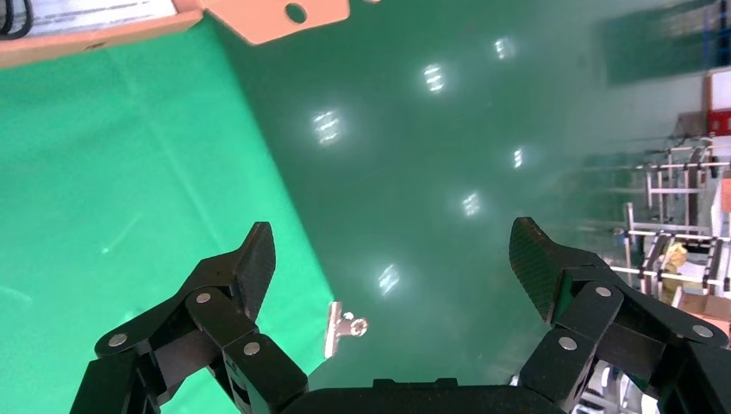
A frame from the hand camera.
In this image, the depth of the surface at x=664, y=352 is roughly 9.0 cm.
Looking through the camera, the surface at x=32, y=234 is about 31.7 cm away.
From the viewpoint of this photo, the surface at x=288, y=148 is 51.6 cm away.
The depth of the surface at x=276, y=64 is 49.4 cm.
Checking the surface at x=34, y=173 against the surface at x=446, y=392, the farther from the camera turns out to be the surface at x=34, y=173.
